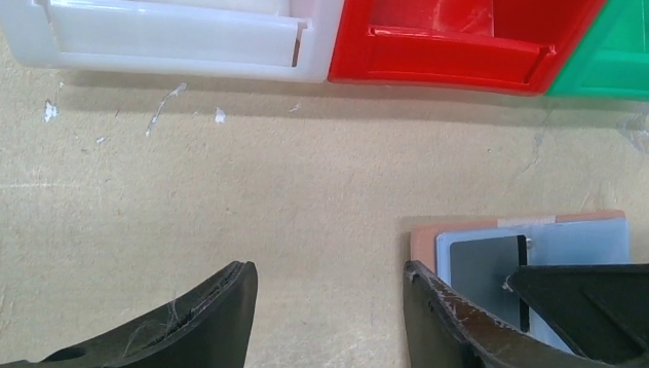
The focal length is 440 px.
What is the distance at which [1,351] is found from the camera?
0.189 m

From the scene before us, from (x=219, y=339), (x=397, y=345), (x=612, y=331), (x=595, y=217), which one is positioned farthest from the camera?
(x=595, y=217)

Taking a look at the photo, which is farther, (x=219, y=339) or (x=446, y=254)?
(x=446, y=254)

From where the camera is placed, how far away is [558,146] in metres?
0.267

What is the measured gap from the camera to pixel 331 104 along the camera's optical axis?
23.1 cm

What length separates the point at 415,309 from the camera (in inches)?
4.65

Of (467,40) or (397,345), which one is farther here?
(397,345)

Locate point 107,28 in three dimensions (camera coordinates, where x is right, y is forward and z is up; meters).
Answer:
(-0.080, 0.168, 0.057)

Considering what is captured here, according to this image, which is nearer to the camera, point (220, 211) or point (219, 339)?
point (219, 339)

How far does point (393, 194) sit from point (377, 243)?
0.028 metres

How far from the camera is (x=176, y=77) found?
0.697 feet

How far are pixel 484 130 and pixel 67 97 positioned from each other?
0.700ft

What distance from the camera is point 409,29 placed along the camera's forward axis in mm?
194

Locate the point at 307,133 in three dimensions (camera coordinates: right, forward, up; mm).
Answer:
(-8, 227, 26)

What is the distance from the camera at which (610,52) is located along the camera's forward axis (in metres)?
0.218

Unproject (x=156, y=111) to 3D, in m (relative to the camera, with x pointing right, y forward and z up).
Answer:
(-0.077, 0.210, 0.033)

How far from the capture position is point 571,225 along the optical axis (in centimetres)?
26.3

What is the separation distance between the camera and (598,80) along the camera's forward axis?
0.229 metres

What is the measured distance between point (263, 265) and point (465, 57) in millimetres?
139

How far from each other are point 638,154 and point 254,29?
0.871 feet

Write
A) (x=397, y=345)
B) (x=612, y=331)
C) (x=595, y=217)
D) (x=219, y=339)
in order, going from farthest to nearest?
(x=595, y=217)
(x=397, y=345)
(x=612, y=331)
(x=219, y=339)

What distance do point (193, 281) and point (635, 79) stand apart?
25.6 centimetres

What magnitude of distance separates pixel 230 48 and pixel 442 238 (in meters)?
0.144
